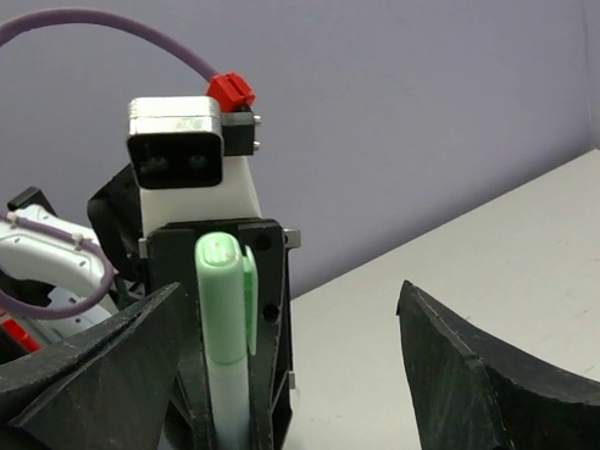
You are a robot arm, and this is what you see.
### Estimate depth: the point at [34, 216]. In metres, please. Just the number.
0.467

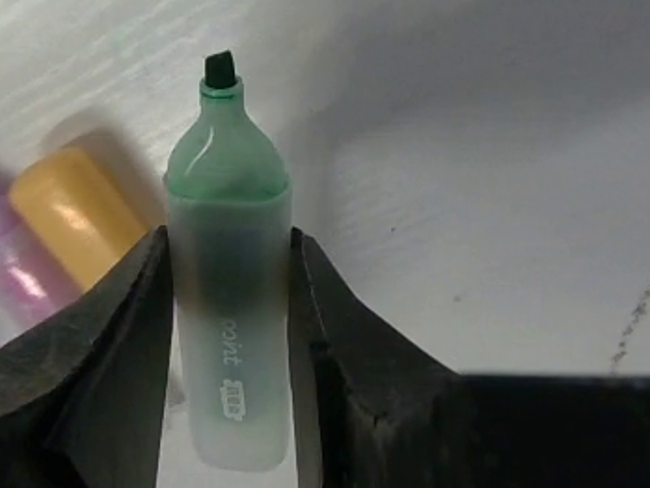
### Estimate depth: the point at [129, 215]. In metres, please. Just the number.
0.185

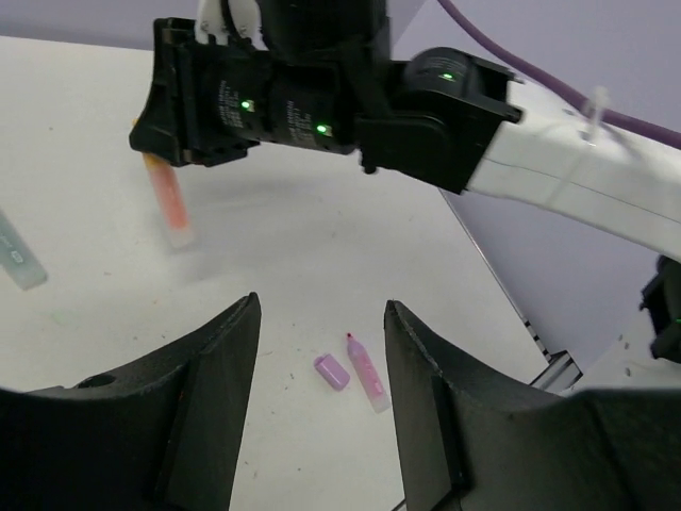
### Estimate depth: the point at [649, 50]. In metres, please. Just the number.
0.585

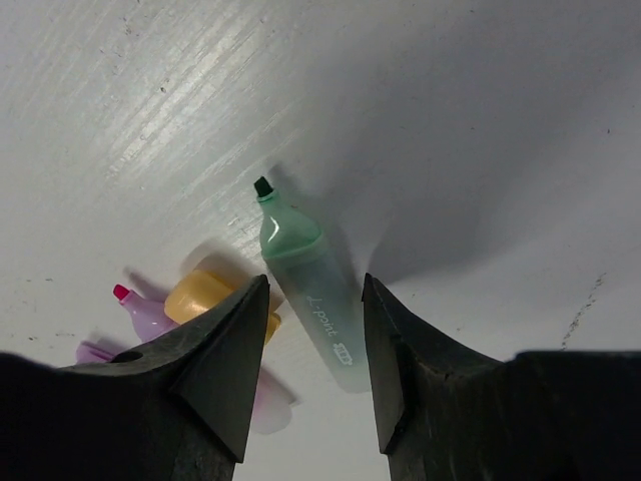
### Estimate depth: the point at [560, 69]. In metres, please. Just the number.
0.108

